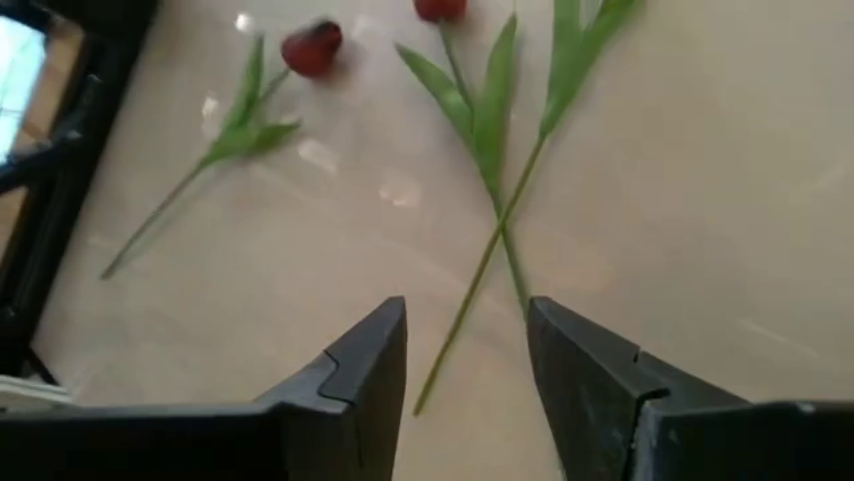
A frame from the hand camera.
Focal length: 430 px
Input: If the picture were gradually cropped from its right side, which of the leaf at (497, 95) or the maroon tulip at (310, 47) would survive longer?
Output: the maroon tulip
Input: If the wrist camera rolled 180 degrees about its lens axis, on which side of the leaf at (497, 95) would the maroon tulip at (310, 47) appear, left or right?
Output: right
